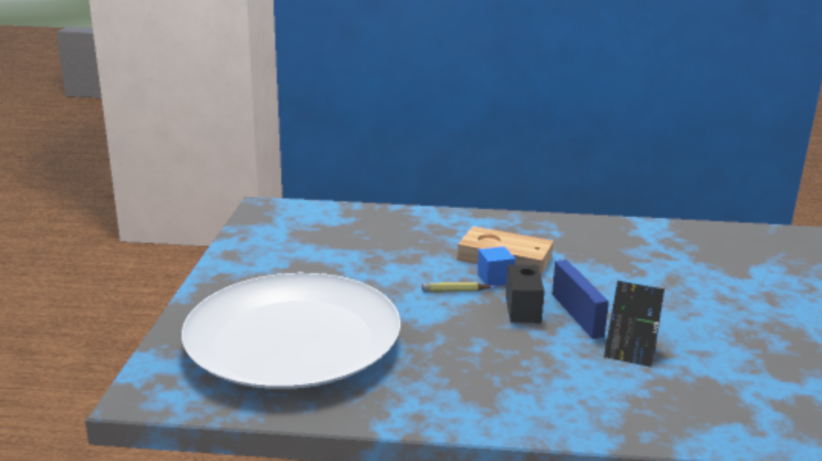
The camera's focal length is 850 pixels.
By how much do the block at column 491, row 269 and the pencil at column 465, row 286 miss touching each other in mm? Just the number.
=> 6
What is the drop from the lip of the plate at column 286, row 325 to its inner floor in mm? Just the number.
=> 19
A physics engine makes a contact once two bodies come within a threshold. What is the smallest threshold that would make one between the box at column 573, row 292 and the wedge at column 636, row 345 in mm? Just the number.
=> 5
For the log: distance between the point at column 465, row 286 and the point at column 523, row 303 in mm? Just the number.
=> 90
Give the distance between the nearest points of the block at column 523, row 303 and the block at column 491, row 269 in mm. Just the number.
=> 25
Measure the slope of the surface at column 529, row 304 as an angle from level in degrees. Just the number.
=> 90
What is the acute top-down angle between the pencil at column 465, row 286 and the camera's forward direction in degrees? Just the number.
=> 87
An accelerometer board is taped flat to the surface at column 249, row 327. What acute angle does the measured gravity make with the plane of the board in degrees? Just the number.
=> 90
